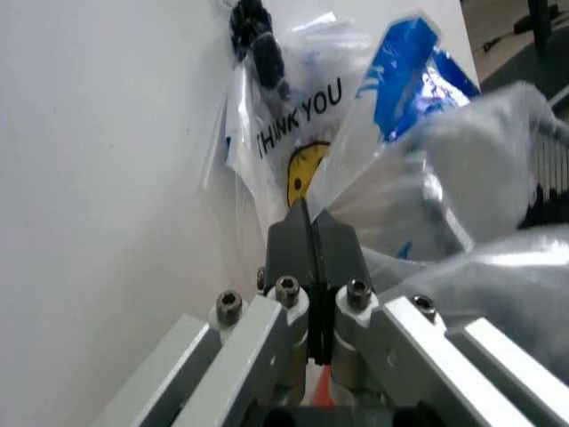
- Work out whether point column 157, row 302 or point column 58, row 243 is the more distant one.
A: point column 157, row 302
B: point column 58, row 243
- A
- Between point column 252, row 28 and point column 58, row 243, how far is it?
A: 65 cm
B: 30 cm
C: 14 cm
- B
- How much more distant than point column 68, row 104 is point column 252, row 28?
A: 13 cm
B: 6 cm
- B
